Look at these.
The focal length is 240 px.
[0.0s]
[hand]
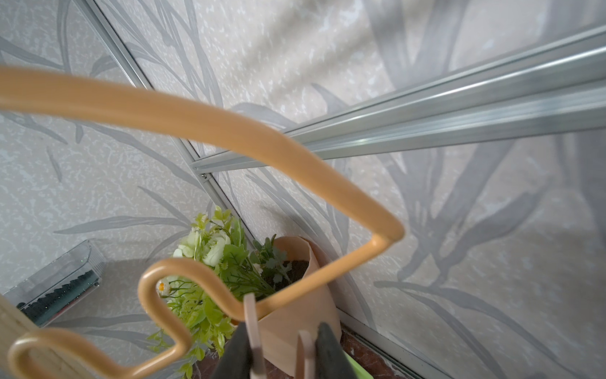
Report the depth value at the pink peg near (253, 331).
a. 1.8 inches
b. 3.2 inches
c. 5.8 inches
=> b. 3.2 inches
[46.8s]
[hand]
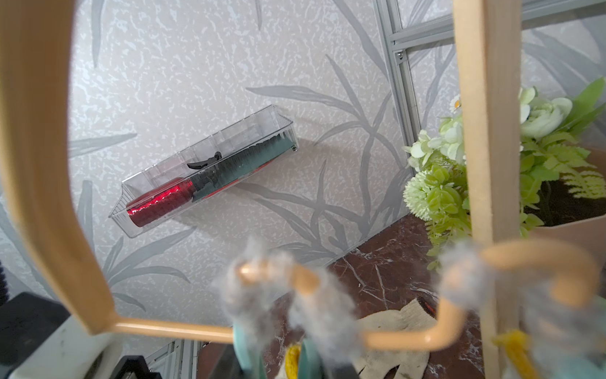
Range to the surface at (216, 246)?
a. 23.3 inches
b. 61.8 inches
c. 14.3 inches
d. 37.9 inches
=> a. 23.3 inches
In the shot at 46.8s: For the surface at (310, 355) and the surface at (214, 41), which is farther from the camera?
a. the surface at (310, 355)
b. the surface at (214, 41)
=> b. the surface at (214, 41)
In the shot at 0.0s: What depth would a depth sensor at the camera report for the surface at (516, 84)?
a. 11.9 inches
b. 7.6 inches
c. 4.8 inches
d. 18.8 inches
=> c. 4.8 inches
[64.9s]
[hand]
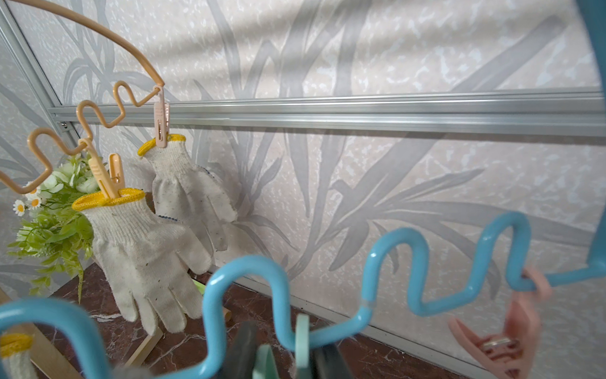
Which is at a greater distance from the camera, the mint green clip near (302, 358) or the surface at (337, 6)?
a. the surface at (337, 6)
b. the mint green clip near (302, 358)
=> a. the surface at (337, 6)
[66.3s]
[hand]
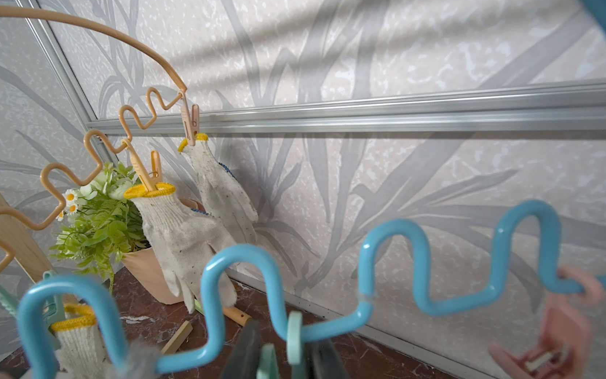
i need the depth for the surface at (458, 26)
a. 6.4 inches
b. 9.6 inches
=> b. 9.6 inches
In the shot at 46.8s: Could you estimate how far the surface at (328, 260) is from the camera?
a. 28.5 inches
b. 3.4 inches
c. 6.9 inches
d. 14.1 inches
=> a. 28.5 inches
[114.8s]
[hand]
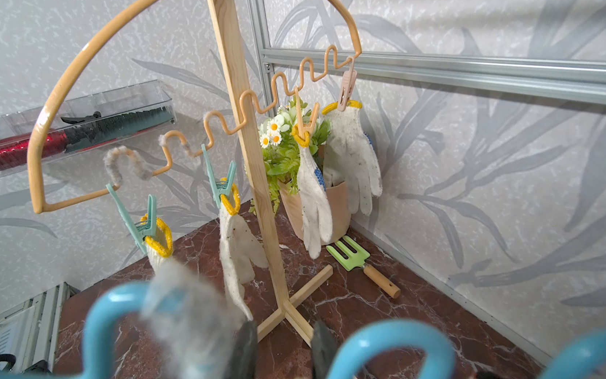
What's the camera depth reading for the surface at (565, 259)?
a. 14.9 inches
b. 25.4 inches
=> a. 14.9 inches
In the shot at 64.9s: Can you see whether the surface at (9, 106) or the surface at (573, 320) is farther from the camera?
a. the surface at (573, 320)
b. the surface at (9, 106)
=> b. the surface at (9, 106)
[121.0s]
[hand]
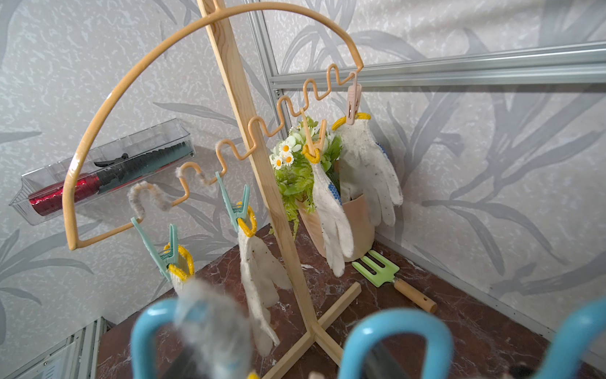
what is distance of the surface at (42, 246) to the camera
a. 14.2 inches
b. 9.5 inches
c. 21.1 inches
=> c. 21.1 inches
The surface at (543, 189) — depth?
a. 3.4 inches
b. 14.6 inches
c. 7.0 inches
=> b. 14.6 inches
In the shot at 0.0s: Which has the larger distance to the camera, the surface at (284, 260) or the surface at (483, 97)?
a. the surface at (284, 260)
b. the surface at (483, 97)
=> a. the surface at (284, 260)
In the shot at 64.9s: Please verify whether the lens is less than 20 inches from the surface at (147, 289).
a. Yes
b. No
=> a. Yes
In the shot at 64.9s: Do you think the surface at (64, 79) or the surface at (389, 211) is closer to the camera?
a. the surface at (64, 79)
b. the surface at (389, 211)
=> b. the surface at (389, 211)
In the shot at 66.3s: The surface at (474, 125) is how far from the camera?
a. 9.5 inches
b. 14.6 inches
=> a. 9.5 inches
